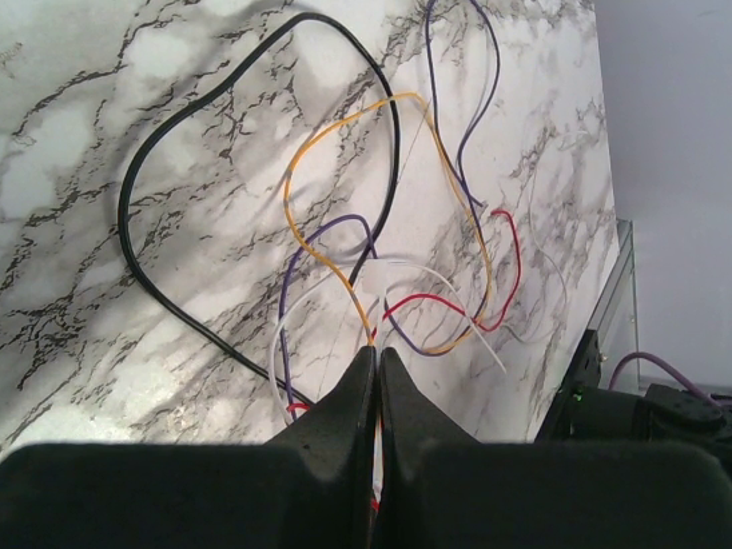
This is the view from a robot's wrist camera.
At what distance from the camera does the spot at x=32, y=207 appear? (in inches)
5.3 inches.
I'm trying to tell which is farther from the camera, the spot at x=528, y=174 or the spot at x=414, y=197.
The spot at x=528, y=174.
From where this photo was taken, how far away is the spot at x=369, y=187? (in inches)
9.5 inches.
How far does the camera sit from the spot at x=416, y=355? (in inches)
11.0 inches.
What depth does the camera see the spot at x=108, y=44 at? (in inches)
5.9 inches.
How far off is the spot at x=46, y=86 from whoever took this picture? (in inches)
5.4 inches.
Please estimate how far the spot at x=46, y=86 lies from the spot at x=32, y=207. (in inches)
1.2 inches.
